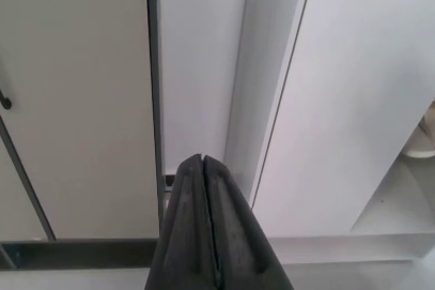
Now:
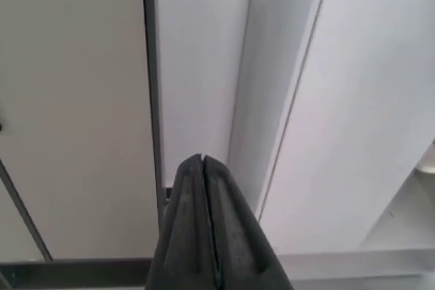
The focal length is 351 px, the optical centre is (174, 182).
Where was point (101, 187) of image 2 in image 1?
[103, 166]
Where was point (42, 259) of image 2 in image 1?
[46, 238]
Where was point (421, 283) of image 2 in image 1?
[411, 268]
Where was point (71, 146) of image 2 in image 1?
[76, 124]
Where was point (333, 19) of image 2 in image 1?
[321, 5]
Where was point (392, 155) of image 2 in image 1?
[379, 138]
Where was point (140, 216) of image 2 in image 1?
[140, 196]
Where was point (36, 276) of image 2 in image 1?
[40, 257]
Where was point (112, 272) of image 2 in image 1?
[113, 254]
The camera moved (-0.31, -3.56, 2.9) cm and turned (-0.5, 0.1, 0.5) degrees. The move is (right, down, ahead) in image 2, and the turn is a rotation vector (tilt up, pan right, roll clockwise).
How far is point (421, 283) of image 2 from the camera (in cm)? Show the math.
Same point in image 1: (411, 268)
Lens distortion: small
Corrected for the turn = (411, 268) rotated by (0.5, -0.1, -0.5) degrees = (410, 263)
Disparity in y = 263 - 283 = -20 px
Pixels from centre = 263 - 182 = 81 px
Depth = (focal length · move down - pixels from centre · move ahead) / disparity = (351 · (-3.56) - 81 · 2.9) / (-20) = (-1249.56 - 234.9) / (-20) = -1484.46 / (-20) = 74.2 cm
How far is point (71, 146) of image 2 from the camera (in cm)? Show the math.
Same point in image 1: (76, 124)
Lens distortion: small
Corrected for the turn = (76, 124) rotated by (0.5, -0.1, -0.5) degrees = (75, 122)
Disparity in y = 122 - 146 = -24 px
Pixels from centre = 122 - 182 = -60 px
Depth = (focal length · move down - pixels from centre · move ahead) / disparity = (351 · (-3.56) - (-60) · 2.9) / (-24) = (-1249.56 - (-174)) / (-24) = -1075.56 / (-24) = 44.8 cm
